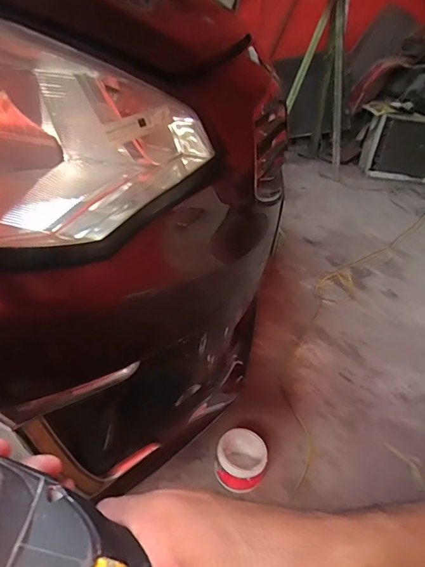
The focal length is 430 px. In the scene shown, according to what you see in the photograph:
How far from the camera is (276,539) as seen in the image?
229 millimetres

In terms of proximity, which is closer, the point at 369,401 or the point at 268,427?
the point at 268,427

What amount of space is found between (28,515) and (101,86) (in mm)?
387

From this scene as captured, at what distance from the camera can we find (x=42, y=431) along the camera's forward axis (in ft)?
1.389

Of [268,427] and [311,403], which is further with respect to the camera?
[311,403]

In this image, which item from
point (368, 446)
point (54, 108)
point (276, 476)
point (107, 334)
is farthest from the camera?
point (368, 446)

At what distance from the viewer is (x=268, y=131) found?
3.035 feet

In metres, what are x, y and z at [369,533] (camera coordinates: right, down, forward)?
(0.090, 0.143, 0.243)

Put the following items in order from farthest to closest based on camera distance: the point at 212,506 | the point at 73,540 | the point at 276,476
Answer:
the point at 276,476 → the point at 212,506 → the point at 73,540

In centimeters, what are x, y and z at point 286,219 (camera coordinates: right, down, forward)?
(36.9, -31.8, 213.0)

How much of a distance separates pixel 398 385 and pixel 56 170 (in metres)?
1.099

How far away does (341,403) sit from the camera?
3.777 ft

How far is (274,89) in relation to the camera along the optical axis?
89.2cm

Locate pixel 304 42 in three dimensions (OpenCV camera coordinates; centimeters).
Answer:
(51.2, -133.9, 236.5)

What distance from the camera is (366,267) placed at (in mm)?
1825

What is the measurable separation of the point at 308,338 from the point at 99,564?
119.0 centimetres

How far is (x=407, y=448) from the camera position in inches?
41.93

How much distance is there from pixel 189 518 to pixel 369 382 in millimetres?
1084

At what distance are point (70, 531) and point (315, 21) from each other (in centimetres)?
277.9

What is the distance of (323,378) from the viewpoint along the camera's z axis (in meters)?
1.210

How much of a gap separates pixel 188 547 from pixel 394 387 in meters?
1.119

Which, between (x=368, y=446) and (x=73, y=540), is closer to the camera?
(x=73, y=540)

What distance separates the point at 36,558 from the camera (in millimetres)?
203
